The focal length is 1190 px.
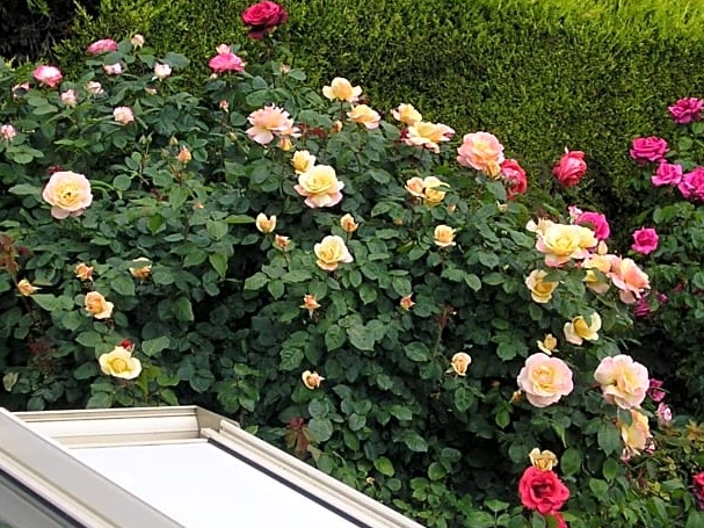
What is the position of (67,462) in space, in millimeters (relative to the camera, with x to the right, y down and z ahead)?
(-433, 302, 1791)

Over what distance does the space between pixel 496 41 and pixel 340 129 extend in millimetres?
1573

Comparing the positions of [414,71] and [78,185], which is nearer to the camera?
[78,185]

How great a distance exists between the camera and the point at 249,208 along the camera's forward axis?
3.15 metres

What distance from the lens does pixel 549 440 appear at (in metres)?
3.08

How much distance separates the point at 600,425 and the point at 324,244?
826 mm

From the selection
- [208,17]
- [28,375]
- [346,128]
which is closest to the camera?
[28,375]

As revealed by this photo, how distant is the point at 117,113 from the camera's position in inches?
127

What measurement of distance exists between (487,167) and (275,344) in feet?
2.82

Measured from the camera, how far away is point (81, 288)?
2.86 meters

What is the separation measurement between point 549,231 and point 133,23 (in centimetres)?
160

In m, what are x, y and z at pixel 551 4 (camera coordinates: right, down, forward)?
(0.81, -1.06, 4.93)

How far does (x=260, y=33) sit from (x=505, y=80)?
4.89 ft

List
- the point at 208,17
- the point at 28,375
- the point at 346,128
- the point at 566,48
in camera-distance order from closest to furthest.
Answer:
the point at 28,375
the point at 346,128
the point at 208,17
the point at 566,48

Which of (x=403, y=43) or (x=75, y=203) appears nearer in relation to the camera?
(x=75, y=203)

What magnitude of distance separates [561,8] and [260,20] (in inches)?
70.2

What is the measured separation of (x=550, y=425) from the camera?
3005mm

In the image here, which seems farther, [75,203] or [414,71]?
[414,71]

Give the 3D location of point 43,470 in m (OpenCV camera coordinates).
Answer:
(-0.48, 0.32, 1.82)

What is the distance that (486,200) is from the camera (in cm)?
336

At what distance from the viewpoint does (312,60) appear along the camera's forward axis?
4.32 meters

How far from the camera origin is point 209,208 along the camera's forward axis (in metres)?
3.08

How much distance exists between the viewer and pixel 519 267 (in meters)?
3.14
